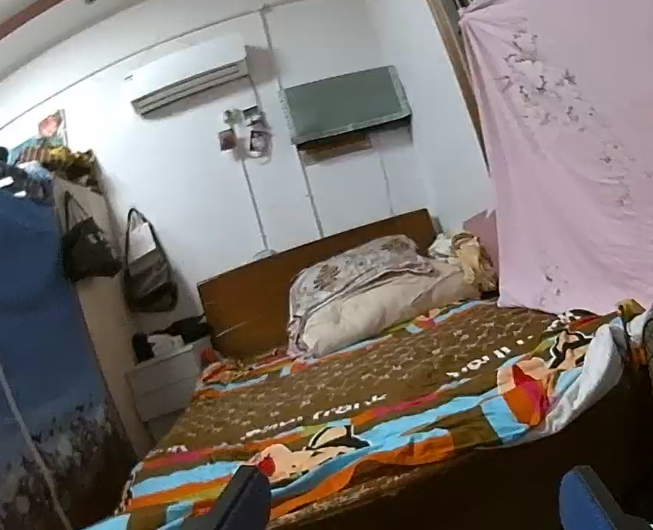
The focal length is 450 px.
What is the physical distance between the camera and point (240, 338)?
253.0 cm

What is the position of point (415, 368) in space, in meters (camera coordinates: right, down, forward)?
(0.252, 0.294, 1.238)

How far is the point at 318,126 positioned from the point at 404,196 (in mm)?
679

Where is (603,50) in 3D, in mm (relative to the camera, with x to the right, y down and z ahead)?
(683, -617, 935)

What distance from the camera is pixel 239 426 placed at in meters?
1.232

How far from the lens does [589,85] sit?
104.3 cm

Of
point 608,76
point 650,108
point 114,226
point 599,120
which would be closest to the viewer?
point 650,108

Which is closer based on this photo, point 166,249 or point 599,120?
point 599,120

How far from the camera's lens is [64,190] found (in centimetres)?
201.9

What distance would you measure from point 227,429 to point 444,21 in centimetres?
185.8

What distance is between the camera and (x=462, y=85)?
1827 millimetres

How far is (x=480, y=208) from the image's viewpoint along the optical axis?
2.061 metres

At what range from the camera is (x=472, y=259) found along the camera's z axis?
2.100 meters

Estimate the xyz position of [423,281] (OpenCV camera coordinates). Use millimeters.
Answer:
(453, 72, 2077)

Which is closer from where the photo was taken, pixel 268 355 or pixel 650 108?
pixel 650 108

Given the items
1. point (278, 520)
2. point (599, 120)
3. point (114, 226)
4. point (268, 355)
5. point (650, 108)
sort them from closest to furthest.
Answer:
point (278, 520) < point (650, 108) < point (599, 120) < point (268, 355) < point (114, 226)

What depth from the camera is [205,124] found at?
270.9cm

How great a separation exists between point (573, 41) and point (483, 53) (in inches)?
22.95

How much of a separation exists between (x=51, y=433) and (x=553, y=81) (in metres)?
1.977

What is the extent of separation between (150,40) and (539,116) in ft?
8.633

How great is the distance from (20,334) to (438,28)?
2096mm

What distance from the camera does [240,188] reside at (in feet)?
8.851

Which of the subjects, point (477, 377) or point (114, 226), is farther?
point (114, 226)
